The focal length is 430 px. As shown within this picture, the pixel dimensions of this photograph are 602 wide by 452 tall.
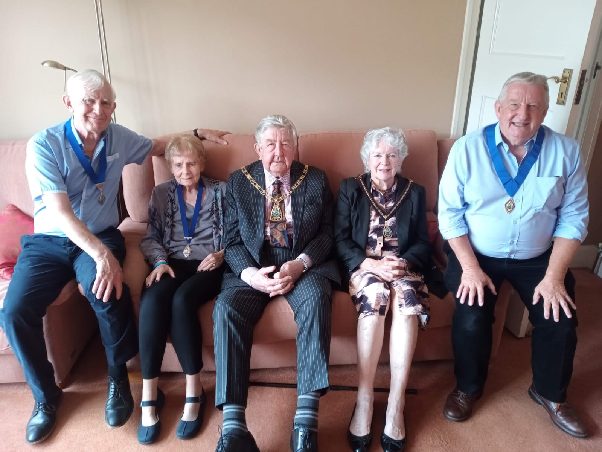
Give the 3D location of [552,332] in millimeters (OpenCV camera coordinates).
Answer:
(972, 411, 1648)

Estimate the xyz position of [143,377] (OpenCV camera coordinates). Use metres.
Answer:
(-0.62, 0.60, 1.68)

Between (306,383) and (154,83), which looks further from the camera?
(154,83)

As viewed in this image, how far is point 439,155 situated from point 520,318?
3.06 feet

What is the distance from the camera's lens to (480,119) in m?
2.44

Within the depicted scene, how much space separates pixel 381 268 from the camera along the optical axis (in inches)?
70.0

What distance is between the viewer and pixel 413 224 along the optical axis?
189cm

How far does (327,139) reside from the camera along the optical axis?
2191mm

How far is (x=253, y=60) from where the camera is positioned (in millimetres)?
2336

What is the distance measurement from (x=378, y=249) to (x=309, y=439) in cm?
82

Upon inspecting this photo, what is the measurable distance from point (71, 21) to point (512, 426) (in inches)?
108

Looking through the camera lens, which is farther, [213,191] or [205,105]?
[205,105]

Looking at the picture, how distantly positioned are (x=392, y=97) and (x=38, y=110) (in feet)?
6.46

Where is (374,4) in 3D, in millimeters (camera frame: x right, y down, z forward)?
(399, -1205, 2316)

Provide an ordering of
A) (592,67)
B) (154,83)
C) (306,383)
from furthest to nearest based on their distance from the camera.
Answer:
(154,83) → (592,67) → (306,383)

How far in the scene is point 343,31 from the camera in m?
2.35

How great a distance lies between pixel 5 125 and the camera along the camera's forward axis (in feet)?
7.52

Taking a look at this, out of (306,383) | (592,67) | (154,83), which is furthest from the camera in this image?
(154,83)

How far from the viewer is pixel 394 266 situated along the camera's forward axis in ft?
5.80

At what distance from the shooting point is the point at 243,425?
151 cm

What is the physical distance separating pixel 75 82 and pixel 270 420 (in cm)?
154

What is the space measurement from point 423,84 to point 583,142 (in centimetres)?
91

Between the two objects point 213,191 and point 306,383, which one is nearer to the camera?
point 306,383
